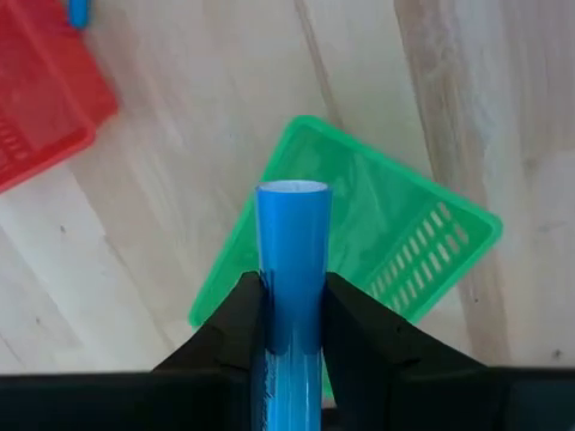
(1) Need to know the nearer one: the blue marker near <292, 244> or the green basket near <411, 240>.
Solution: blue marker
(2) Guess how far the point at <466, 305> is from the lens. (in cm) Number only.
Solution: 28.0
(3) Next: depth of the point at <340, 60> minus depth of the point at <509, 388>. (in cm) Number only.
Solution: 17.9
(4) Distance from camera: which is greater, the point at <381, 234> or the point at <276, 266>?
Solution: point at <381, 234>
